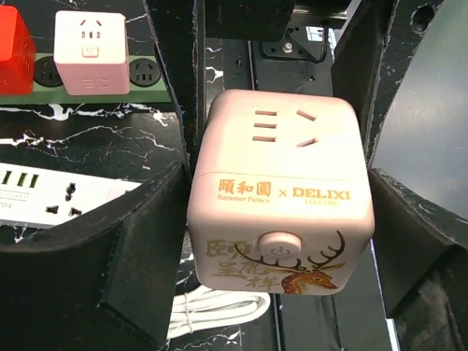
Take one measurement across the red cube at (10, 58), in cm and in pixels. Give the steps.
Physical size ≈ 8.1 cm
Opposite edges: (10, 7), (10, 94)
Size in pixels = 94 - 7 = 87 px
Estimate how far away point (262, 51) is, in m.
0.492
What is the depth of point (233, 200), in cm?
10.4
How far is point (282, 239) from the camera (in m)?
0.104
